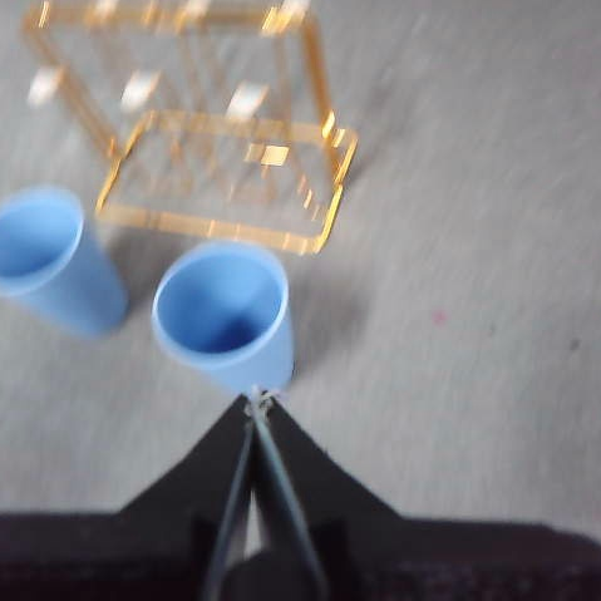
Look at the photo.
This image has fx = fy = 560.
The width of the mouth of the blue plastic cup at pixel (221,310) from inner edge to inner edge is 8.0 cm.
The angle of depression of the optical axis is 60°.
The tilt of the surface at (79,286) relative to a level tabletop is 84°.
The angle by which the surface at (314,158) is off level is 2°.
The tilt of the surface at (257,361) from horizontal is 83°.
